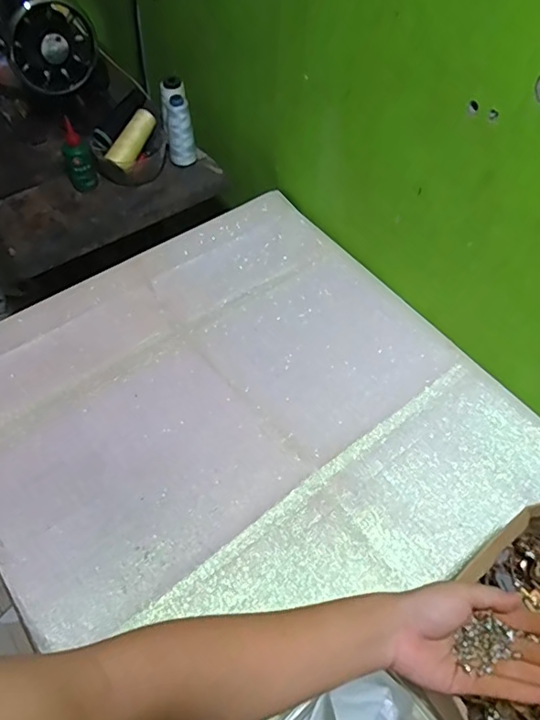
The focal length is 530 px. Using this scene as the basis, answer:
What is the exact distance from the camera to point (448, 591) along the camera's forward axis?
39.7 centimetres

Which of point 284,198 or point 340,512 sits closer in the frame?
point 340,512

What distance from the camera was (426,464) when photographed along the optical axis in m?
0.624

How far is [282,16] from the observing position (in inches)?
28.79

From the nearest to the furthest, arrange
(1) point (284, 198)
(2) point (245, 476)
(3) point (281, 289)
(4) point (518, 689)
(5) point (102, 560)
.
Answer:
(4) point (518, 689), (5) point (102, 560), (2) point (245, 476), (3) point (281, 289), (1) point (284, 198)

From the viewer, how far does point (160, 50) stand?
107.1 cm

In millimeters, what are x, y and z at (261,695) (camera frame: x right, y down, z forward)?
(-6, 217, 340)

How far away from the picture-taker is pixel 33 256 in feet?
2.650

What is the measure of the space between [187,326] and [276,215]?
26.3cm

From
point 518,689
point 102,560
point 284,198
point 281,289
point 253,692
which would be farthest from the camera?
point 284,198

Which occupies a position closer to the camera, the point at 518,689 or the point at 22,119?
the point at 518,689

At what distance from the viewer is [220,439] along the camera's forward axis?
641 mm

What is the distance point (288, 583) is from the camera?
0.546 meters

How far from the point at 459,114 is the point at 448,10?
3.76 inches

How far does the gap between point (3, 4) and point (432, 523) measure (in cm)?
118.2

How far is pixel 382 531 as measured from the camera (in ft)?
1.895

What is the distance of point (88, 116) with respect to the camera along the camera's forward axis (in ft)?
3.264

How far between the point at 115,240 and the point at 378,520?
0.600 meters

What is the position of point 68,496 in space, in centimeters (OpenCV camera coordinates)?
(-23.0, 15.5, 59.7)

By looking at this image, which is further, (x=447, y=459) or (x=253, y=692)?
(x=447, y=459)

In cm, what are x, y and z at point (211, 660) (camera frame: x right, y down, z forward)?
(-3.7, 19.0, 33.2)

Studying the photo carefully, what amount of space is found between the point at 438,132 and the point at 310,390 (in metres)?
0.337

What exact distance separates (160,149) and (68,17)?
0.246m
